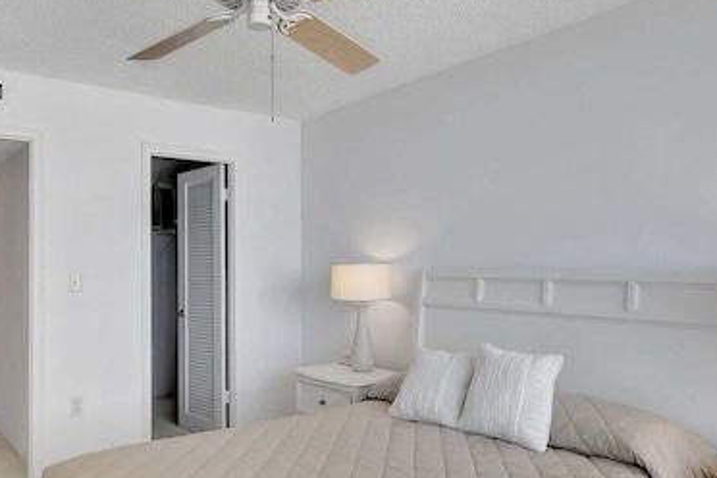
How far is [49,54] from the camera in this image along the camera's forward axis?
320 cm

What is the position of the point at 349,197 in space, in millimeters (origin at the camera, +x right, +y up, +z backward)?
(-68, 280, -4231)

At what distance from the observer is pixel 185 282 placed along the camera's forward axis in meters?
4.82

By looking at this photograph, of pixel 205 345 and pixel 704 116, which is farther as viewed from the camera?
pixel 205 345

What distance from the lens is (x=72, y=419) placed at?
3551 millimetres

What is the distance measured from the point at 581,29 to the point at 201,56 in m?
1.91

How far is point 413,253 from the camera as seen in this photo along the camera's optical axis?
12.2 ft

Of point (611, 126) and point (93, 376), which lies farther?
point (93, 376)

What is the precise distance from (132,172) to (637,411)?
3170 millimetres

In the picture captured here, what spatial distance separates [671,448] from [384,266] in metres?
1.91

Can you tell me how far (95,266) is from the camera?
3.71 m

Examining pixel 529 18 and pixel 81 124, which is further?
pixel 81 124

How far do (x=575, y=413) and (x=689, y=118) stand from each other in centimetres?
127

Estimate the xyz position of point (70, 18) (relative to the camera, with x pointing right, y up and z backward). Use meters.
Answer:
(-1.31, 1.00, -2.75)

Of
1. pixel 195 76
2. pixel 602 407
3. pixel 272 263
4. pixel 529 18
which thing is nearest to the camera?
pixel 602 407

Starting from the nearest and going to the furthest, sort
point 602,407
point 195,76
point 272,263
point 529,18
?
point 602,407
point 529,18
point 195,76
point 272,263

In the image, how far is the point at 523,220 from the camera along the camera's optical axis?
123 inches

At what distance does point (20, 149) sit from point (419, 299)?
2.79m

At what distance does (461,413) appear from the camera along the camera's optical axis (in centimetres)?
261

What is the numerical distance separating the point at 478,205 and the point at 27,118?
2.64 metres

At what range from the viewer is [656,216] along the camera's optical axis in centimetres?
262

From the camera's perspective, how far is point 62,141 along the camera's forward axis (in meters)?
3.62

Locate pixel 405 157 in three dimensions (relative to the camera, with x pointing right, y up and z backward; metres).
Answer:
(0.29, 0.50, -3.81)
